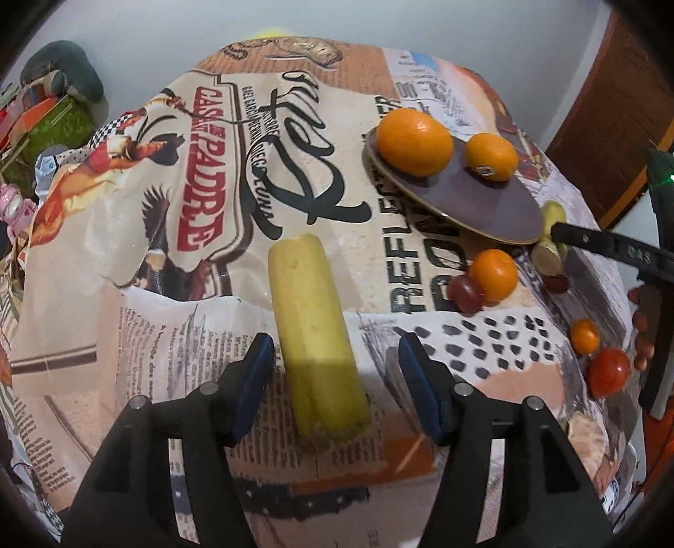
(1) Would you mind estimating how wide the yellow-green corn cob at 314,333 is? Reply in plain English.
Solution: About 3.2 cm across.
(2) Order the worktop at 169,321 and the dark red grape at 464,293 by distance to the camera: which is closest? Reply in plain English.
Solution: That's the worktop.
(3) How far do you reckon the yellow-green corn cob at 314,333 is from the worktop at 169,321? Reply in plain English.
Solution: The distance is about 8.5 cm.
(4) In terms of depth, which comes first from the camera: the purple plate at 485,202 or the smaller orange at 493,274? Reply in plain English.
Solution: It looks like the smaller orange is nearer.
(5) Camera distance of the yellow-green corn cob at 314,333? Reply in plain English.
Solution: It's roughly 11.2 cm from the lens.
